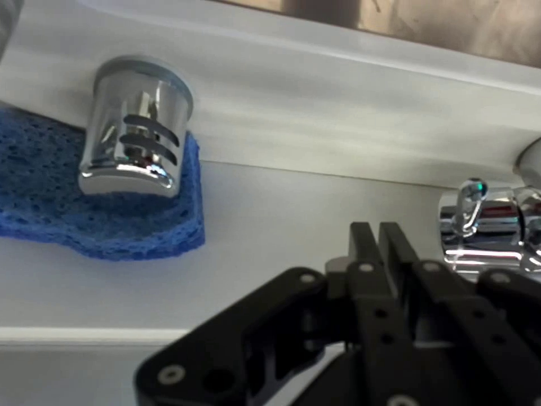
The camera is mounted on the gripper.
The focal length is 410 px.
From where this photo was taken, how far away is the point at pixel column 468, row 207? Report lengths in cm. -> 19.8
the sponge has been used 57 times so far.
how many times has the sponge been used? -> 57 times
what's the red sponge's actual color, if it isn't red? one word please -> blue
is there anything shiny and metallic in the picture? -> yes, there are shiny chrome fittings.
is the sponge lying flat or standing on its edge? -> lying flat
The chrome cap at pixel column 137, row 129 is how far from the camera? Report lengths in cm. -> 17.0
